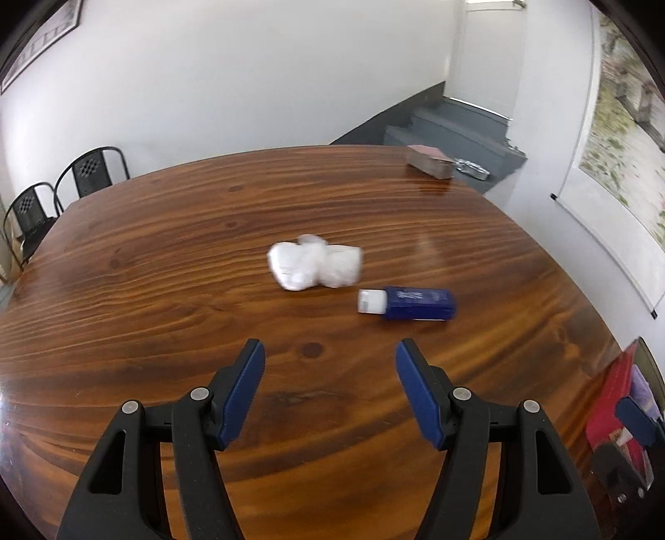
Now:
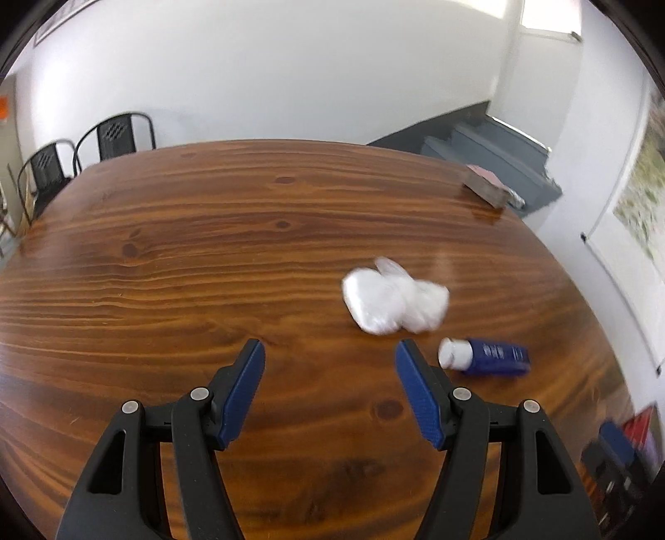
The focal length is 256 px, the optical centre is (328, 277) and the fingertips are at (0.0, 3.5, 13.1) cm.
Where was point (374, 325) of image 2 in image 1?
[294, 284]
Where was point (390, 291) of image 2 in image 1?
[303, 256]
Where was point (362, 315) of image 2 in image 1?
[283, 278]
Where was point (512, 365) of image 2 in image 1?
[431, 305]
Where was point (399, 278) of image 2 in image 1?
[312, 245]
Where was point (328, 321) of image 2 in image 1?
[263, 288]
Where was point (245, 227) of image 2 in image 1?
[202, 231]
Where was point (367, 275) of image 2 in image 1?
[285, 247]
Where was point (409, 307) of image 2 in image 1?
[321, 266]
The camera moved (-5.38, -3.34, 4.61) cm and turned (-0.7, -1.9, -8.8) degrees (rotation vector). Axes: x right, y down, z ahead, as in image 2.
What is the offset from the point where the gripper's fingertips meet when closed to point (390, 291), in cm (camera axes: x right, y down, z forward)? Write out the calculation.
Match in image 1: (303, 256)
Lens distortion: small
Corrected for the turn = (303, 256) rotated by (0.7, 1.9, 8.8) degrees = (315, 250)
Disparity in x = 315 - 390 = -75 px
Pixels from centre = 315 - 328 = -13 px
Depth = (focal length · move right - pixels from centre · move ahead) / disparity = (256 · (-5.38) - (-13) · 4.61) / (-75) = (-1377.28 - (-59.93)) / (-75) = -1317.35 / (-75) = 17.6 cm
Right of the camera = (x - centre x) · depth / focal length = (390 - 328) · 17.6 / 256 = 4.3 cm
Down from the camera = (y - centre y) · depth / focal length = (291 - 277) · 17.6 / 256 = 1.0 cm
Offset = (right, down, depth) - fingertips = (4.3, 1.0, 17.6) - (0.0, 3.5, 13.1) = (4.3, -2.5, 4.5) cm
Is that point where the fingertips would close? no
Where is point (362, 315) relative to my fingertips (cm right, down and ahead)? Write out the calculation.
Match in image 1: (283, 278)
Lens distortion: small
Corrected for the turn = (283, 278) rotated by (0.7, 1.9, 8.8) degrees = (292, 269)
Disparity in x = 292 - 362 = -70 px
Pixels from centre = 292 - 328 = -36 px
Depth = (focal length · move right - pixels from centre · move ahead) / disparity = (256 · (-5.38) - (-36) · 4.61) / (-70) = (-1377.28 - (-165.96)) / (-70) = -1211.32 / (-70) = 17.3 cm
Right of the camera = (x - centre x) · depth / focal length = (362 - 328) · 17.3 / 256 = 2.3 cm
Down from the camera = (y - centre y) · depth / focal length = (315 - 277) · 17.3 / 256 = 2.6 cm
Offset = (right, down, depth) - fingertips = (2.3, 2.6, 17.3) - (0.0, 3.5, 13.1) = (2.3, -0.9, 4.2) cm
Is that point where the fingertips would close? no
